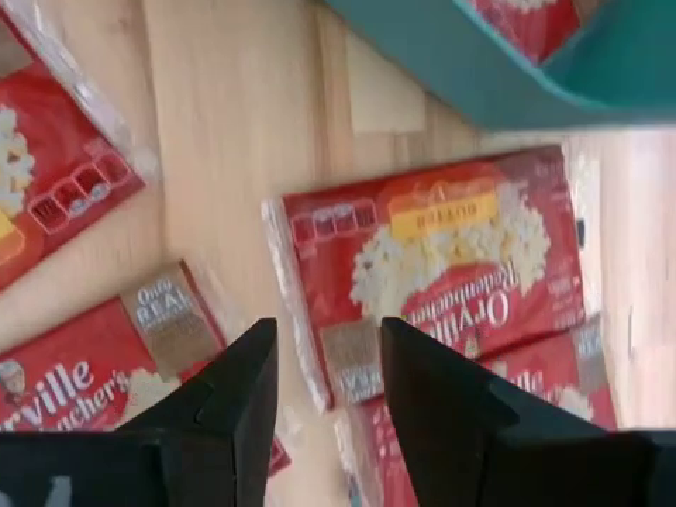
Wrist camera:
Seen from the camera, the bags at (462, 261) lies at a depth of 24.8 centimeters.
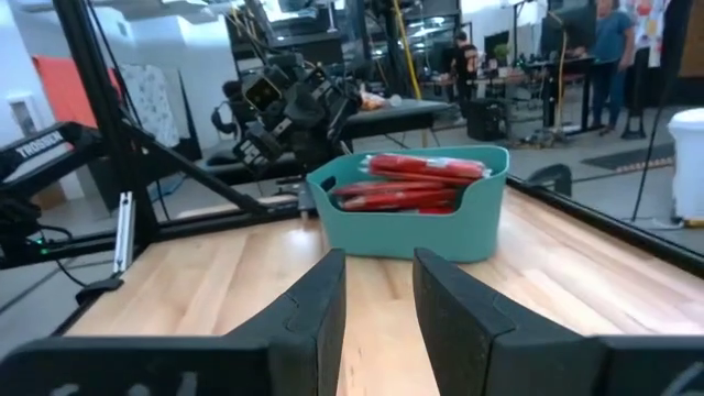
Seen from the camera, the spot at pixel (519, 194) lies at a depth of 66.7 centimeters.
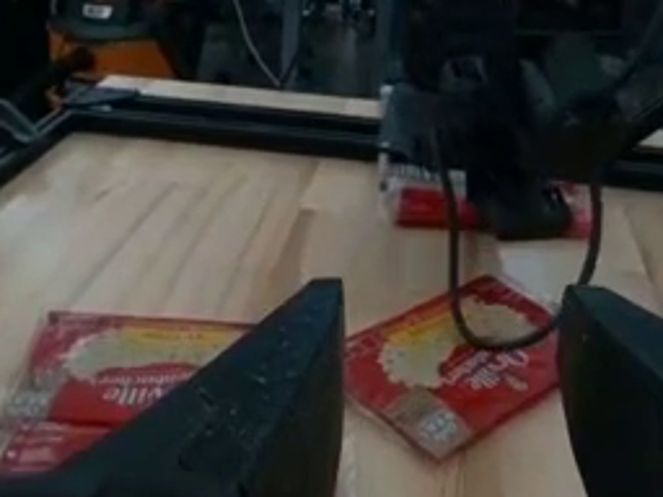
Seen from the camera, the spot at pixel (384, 405) lies at a depth of 47.5 centimeters.
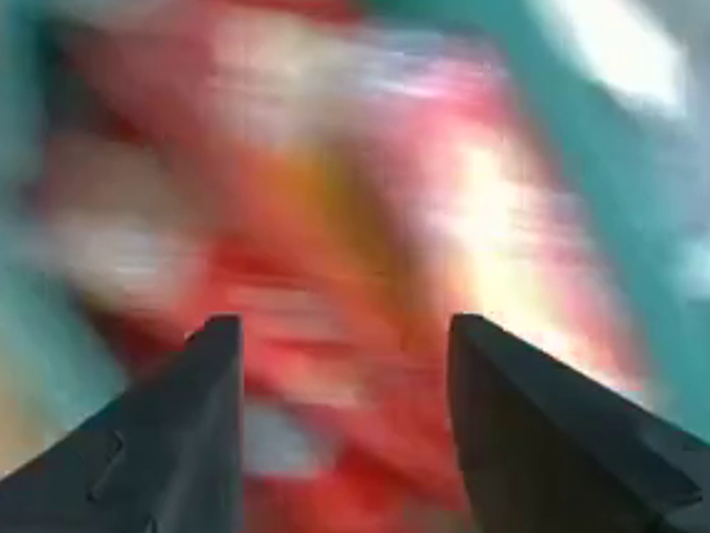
Seen from the camera, the blurred bags at (310, 202) lies at a depth of 19.9 centimeters.
